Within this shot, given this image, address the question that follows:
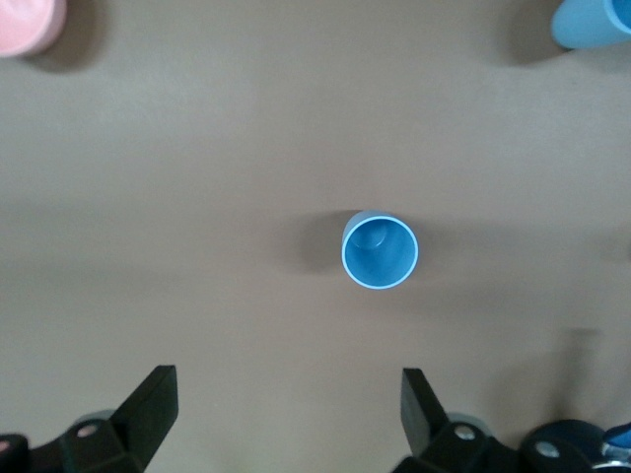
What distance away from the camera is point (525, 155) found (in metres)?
0.470

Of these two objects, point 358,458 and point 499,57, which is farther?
point 358,458

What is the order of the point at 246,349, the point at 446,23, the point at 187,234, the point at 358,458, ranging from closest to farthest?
the point at 446,23
the point at 187,234
the point at 246,349
the point at 358,458

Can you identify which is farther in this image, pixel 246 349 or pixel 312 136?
pixel 246 349

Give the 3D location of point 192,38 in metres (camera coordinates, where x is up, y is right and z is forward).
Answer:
(0.232, -0.146, 0.440)

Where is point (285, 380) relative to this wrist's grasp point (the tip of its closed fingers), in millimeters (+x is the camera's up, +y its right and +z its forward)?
(-148, -36, 388)

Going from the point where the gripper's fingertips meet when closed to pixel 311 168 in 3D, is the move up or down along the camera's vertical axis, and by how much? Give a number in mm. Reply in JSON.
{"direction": "up", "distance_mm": 146}

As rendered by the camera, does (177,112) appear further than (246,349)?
No

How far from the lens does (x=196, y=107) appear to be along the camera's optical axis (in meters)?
0.459

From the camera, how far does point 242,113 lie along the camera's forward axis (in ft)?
1.510

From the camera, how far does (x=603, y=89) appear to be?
45.1 cm

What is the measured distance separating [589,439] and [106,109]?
2.511 ft

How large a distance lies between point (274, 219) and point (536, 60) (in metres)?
0.366

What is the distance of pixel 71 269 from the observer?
512 millimetres

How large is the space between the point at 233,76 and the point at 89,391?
1.623ft

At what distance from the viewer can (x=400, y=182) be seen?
479 mm

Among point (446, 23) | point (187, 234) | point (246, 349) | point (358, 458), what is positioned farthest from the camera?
point (358, 458)

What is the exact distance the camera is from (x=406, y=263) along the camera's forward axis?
41.0 centimetres

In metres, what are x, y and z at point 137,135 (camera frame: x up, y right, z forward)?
(0.126, -0.222, 0.467)

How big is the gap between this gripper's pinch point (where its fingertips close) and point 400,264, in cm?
27.8

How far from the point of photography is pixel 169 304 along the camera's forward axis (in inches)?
20.59

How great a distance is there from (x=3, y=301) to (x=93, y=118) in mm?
290

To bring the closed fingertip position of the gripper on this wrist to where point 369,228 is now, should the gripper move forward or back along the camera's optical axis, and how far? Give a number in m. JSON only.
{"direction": "forward", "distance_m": 0.323}

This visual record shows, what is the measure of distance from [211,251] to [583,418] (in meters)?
0.595

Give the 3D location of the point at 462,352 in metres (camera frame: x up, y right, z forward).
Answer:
(-0.162, 0.205, 0.538)

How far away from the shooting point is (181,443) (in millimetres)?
582

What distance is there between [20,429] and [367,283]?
0.588 metres
